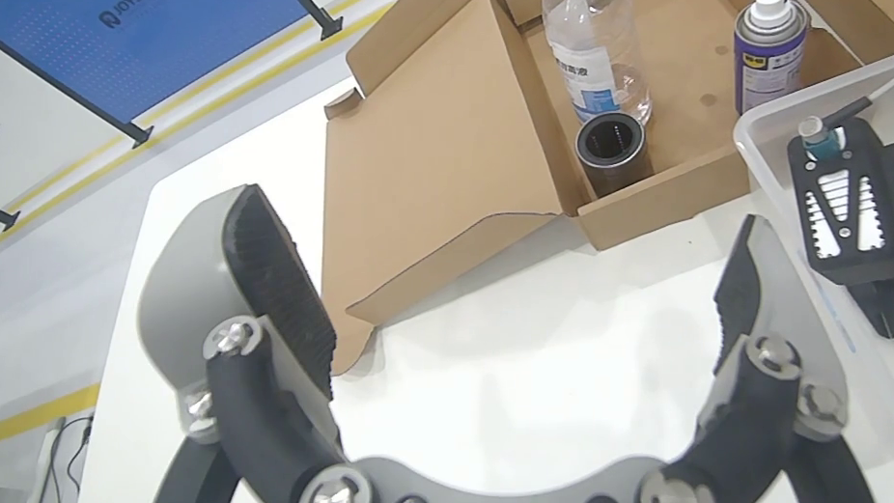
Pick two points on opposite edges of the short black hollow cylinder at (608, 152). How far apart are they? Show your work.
True size ≈ 4.9 cm
Endpoints: (580, 164), (646, 137)
Size in the image = sqrt((646 - 580)^2 + (164 - 137)^2) = 71 px
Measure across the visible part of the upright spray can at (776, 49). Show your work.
True size ≈ 4.4 cm
Endpoints: (734, 50), (804, 49)
Size in the image = sqrt((804 - 734)^2 + (50 - 49)^2) = 70 px
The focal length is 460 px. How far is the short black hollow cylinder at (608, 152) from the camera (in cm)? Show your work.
Depth = focal length * true size / size in the image = 460 * 4.9 / 71 = 31.7 cm
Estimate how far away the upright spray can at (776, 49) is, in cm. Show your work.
Depth = focal length * true size / size in the image = 460 * 4.4 / 70 = 28.9 cm
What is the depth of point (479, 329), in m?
0.38
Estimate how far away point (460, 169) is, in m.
0.40
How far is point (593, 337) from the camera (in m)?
0.34
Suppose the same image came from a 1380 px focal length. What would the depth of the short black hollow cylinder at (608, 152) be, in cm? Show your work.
Depth = focal length * true size / size in the image = 1380 * 4.9 / 71 = 95.2 cm
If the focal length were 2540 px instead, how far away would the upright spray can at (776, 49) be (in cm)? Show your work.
Depth = focal length * true size / size in the image = 2540 * 4.4 / 70 = 159.7 cm
